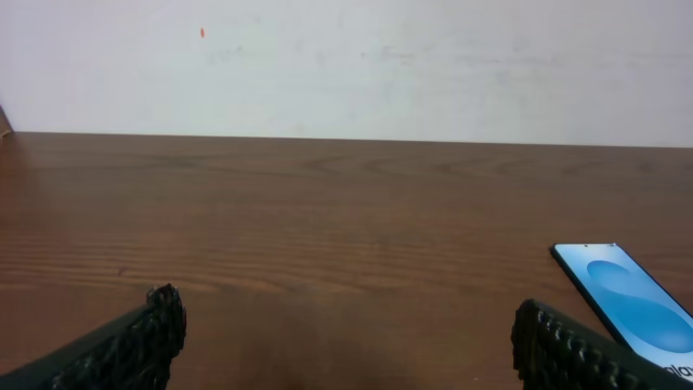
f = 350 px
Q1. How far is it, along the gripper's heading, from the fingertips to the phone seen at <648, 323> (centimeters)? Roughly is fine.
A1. 14 centimeters

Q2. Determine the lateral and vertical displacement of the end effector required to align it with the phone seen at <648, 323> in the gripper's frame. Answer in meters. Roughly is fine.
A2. Right by 0.25 meters; down by 0.15 meters

